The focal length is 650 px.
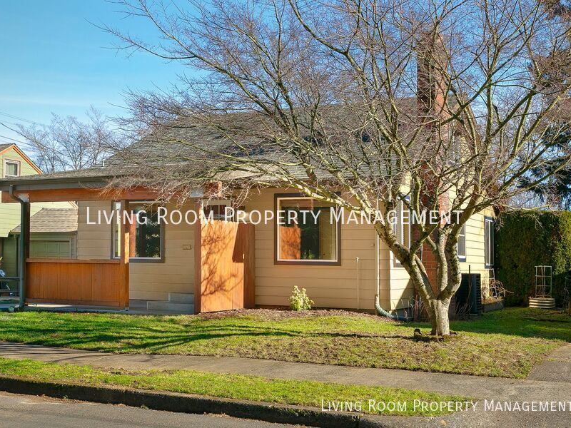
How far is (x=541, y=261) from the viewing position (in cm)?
1867

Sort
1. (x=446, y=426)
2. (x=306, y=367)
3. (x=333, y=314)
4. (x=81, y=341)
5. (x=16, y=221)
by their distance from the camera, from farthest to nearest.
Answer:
(x=16, y=221) → (x=333, y=314) → (x=81, y=341) → (x=306, y=367) → (x=446, y=426)

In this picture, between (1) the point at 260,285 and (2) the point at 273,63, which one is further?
(1) the point at 260,285

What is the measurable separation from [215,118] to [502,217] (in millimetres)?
12344

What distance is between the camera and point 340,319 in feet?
42.1

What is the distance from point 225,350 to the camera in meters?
10.2

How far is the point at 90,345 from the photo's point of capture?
10722 mm

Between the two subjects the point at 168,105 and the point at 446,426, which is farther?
the point at 168,105

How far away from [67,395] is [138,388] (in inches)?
37.8

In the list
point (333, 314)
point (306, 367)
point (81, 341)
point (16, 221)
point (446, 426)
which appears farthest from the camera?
point (16, 221)

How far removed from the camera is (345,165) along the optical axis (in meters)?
9.70

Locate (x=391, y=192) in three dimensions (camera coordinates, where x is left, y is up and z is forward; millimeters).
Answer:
(-1644, 338, 10095)

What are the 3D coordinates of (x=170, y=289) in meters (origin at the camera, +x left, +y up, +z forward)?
(2.86, -1.90, 16.12)

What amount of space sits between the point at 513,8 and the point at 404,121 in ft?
7.27

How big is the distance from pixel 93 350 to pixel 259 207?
594cm

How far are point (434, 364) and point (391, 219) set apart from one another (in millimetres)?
3099

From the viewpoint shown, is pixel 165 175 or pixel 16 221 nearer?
pixel 165 175

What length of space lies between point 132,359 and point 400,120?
214 inches

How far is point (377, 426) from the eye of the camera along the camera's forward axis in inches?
249

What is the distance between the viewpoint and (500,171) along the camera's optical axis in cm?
942

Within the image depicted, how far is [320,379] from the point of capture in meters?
8.28

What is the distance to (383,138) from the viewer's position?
33.6ft

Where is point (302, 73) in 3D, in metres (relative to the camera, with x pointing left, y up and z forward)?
(-0.25, 2.07, 9.59)
